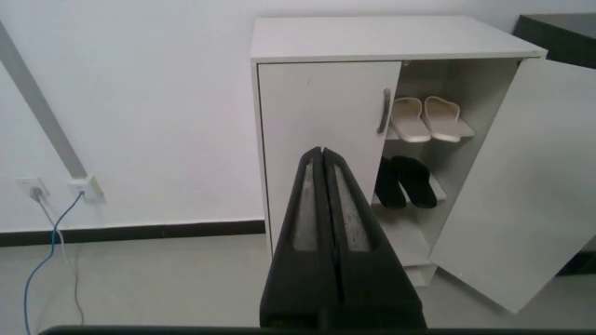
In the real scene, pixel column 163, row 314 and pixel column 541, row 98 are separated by 1.019 meters, point to point.
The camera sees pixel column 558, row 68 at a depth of 0.468 meters.
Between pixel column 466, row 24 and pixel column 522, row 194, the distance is 0.355 meters.
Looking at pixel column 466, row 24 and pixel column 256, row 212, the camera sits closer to pixel column 466, row 24.
